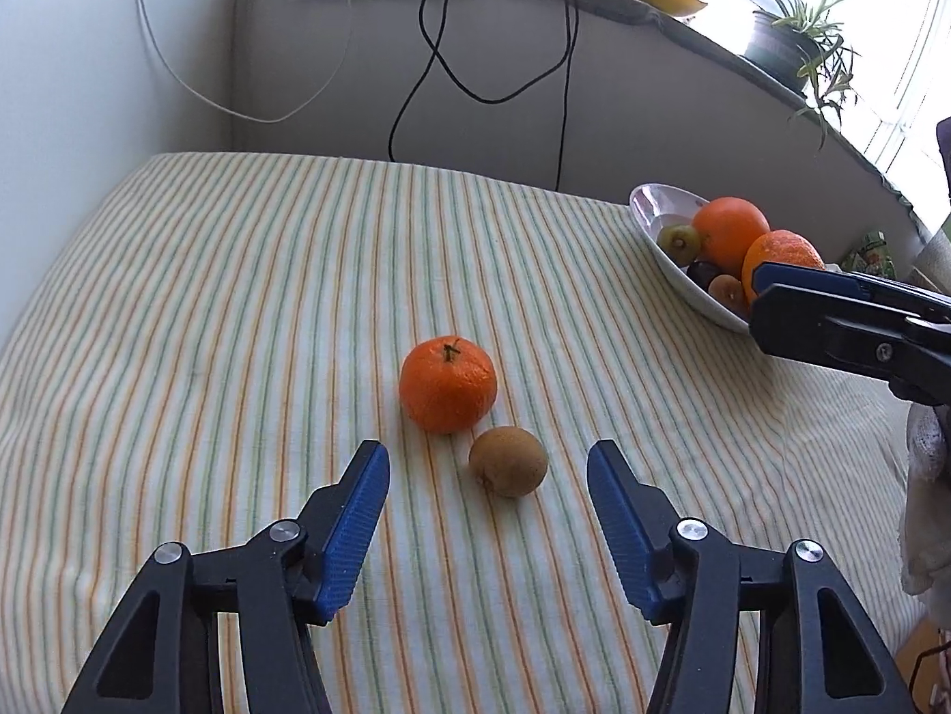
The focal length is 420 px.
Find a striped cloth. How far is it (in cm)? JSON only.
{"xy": [203, 362], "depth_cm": 14.7}
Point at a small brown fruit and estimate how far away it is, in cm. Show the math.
Location: (510, 464)
Edge pixels: (482, 434), (535, 488)
Size in pixels = √((535 − 482)² + (488 − 434)²) = 76 px
Physical size ≈ 2.7 cm
Depth = focal length × physical size / size in pixels = 420 × 2.7 / 76 = 14.9 cm
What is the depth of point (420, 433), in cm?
15.7
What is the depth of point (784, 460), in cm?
19.0
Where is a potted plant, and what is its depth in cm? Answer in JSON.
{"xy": [790, 57], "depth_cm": 41.6}
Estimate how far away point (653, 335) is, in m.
0.235
